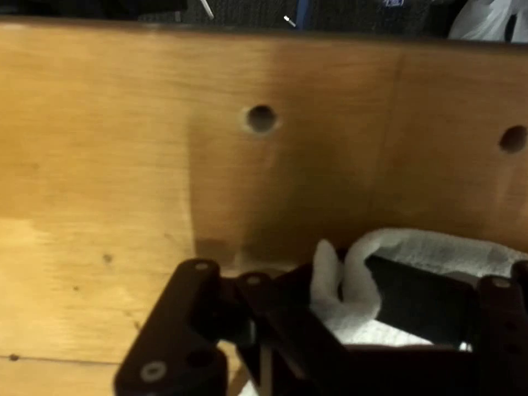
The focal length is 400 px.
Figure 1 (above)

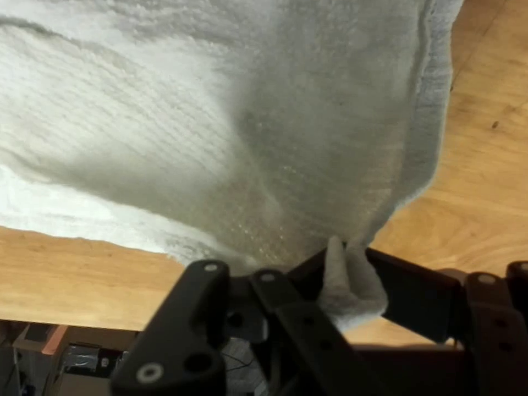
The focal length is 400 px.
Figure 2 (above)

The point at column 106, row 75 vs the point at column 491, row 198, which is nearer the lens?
point at column 106, row 75
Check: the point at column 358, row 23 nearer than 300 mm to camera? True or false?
true
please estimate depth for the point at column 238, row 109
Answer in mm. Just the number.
194
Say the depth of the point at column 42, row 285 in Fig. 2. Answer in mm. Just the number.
331
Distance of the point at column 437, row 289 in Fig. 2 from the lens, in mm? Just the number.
124
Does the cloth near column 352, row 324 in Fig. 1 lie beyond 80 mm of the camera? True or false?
true
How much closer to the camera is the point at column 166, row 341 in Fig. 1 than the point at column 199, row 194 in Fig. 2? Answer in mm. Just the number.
125
